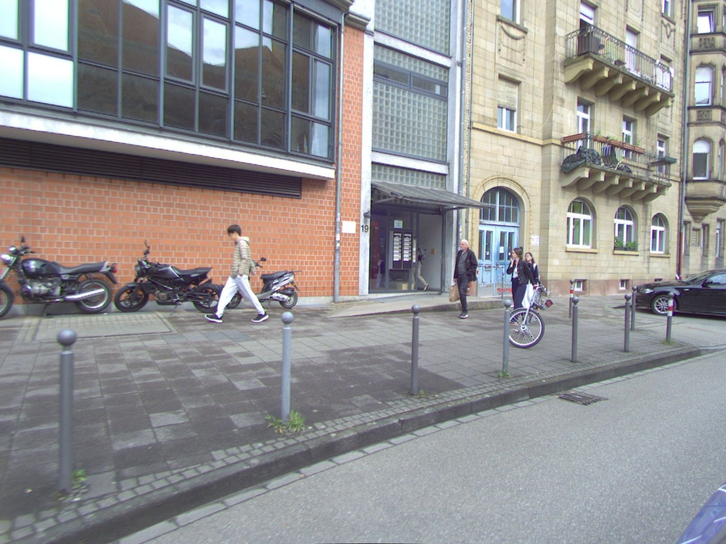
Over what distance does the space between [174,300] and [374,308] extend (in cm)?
432

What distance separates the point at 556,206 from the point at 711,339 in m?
7.83

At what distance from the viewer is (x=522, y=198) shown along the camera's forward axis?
51.9ft

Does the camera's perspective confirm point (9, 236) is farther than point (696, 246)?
No

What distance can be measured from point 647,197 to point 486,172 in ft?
31.4

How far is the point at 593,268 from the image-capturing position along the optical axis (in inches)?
688

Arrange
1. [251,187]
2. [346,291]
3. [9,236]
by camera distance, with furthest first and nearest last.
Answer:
1. [346,291]
2. [251,187]
3. [9,236]

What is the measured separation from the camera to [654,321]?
11.1 m

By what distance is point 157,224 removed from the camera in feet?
31.0

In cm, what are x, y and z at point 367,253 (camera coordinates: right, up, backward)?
(11, 49, -1226)

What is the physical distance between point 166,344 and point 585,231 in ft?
55.1

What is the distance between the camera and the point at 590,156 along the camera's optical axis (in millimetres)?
15488

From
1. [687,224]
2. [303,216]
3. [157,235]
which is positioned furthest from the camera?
[687,224]

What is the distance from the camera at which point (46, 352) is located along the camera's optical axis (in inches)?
225

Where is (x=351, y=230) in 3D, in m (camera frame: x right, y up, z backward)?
(-0.29, 1.06, -12.02)

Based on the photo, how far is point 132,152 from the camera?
9.00m

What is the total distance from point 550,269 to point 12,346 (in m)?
15.2

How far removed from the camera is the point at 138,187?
922cm

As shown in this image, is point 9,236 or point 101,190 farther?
point 101,190

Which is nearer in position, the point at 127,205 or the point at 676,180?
the point at 127,205

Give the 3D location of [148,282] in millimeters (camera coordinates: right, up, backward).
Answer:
(-4114, -183, -8702)

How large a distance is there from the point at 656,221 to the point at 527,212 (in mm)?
10737

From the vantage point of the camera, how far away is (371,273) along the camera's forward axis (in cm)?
1493
